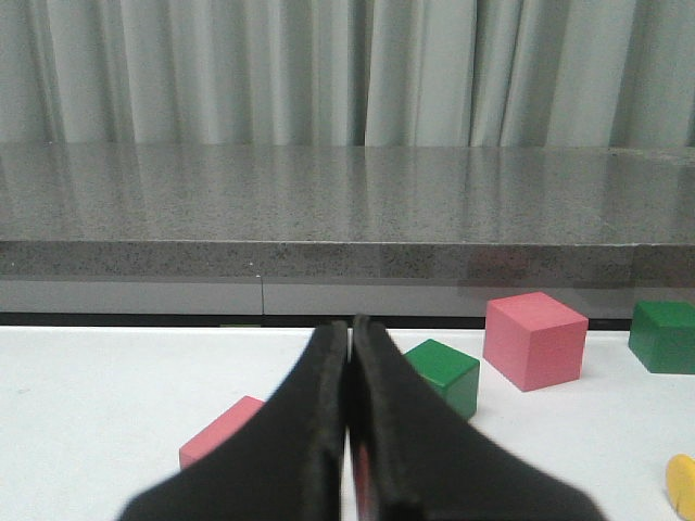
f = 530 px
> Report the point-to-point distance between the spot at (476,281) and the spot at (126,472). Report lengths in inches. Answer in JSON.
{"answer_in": 14.1}
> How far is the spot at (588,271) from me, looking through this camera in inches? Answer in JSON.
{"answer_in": 21.2}
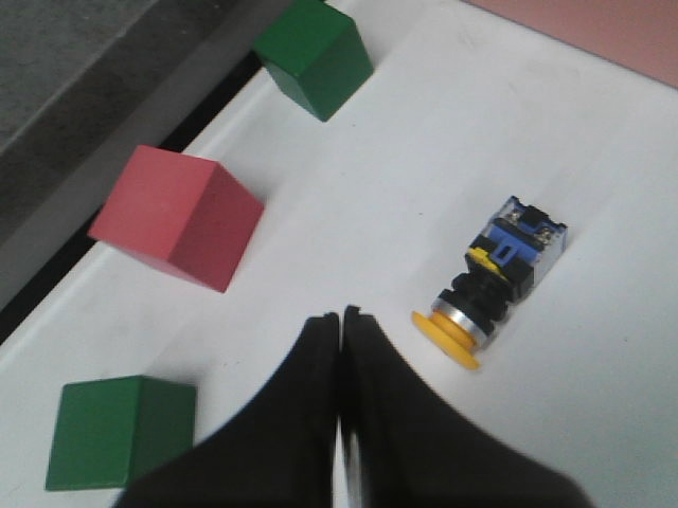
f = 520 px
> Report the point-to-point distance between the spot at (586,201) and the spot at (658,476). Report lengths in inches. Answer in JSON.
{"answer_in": 5.0}
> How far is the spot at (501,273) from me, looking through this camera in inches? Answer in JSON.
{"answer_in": 9.1}
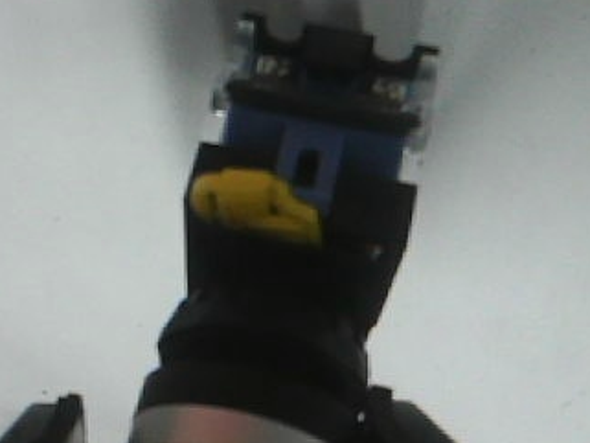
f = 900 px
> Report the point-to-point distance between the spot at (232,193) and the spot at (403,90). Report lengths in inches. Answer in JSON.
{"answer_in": 1.1}
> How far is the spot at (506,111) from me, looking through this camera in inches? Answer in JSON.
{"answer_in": 5.9}
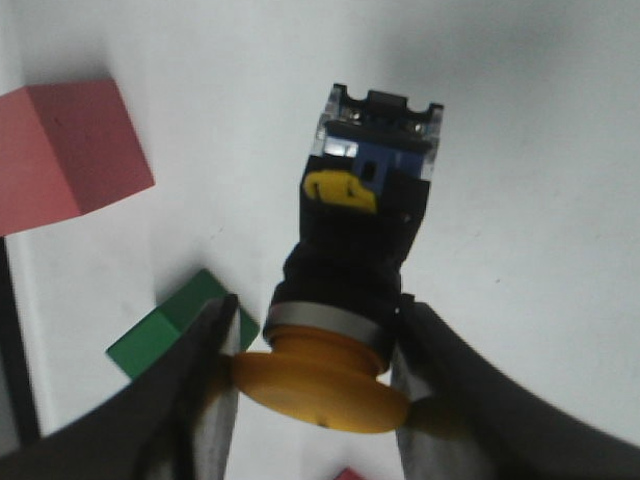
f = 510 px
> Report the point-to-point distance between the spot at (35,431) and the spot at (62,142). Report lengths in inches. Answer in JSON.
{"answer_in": 10.8}
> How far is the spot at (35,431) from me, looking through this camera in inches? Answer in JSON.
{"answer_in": 15.6}
